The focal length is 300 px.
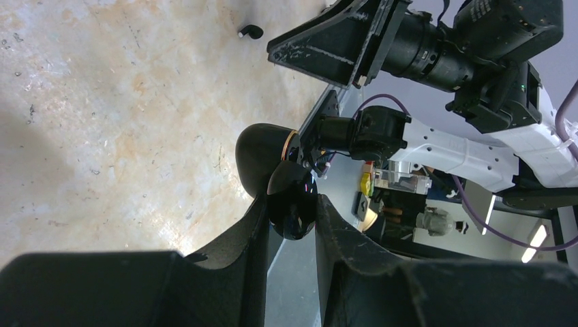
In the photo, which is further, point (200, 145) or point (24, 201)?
point (200, 145)

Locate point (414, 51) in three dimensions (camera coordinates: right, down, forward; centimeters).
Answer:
(11.3, -10.5, 27.3)

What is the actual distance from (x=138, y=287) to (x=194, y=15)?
0.924 ft

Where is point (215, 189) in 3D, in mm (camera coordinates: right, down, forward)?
(-86, 29, 325)

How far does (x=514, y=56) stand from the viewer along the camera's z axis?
0.262 metres

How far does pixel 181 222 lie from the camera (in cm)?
28.5

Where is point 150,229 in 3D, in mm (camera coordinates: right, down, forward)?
(-124, 57, 253)

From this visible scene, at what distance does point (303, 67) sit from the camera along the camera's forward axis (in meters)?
0.278

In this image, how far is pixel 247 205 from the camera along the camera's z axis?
38.5 cm

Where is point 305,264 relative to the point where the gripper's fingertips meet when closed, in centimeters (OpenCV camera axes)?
(2.3, 18.6, 44.8)

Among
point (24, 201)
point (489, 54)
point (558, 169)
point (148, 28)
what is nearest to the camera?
point (24, 201)

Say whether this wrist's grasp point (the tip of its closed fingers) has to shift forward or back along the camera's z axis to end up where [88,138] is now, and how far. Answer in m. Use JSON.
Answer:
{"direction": "forward", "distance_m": 0.048}

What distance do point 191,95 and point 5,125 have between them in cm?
13.7

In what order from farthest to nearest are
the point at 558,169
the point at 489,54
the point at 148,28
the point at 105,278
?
1. the point at 558,169
2. the point at 489,54
3. the point at 148,28
4. the point at 105,278

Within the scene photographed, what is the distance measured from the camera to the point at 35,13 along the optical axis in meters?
0.162

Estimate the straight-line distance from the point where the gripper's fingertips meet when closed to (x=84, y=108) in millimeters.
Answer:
154

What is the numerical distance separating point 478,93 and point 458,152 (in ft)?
0.653

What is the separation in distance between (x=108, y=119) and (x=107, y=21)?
0.066 metres

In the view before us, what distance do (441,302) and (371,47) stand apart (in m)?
0.268

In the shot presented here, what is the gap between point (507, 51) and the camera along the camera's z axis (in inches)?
10.00

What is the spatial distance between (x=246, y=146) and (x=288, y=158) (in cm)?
2.2

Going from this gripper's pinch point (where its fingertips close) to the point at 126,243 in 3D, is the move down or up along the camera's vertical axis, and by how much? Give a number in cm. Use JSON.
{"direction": "down", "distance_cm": 4.5}

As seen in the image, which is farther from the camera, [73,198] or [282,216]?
[73,198]

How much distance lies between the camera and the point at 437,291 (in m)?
0.032

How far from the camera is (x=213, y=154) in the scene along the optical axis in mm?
313

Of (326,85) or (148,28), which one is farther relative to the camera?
(326,85)

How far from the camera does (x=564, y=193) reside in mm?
416
